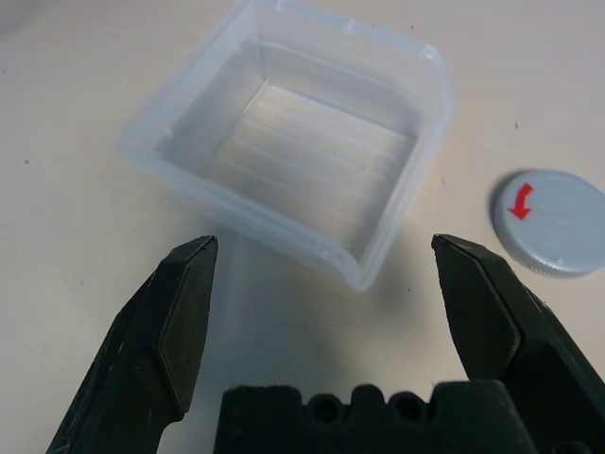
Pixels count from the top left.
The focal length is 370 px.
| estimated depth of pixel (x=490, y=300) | 0.085 m |
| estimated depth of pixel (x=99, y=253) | 0.143 m |
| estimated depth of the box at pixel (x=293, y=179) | 0.151 m |
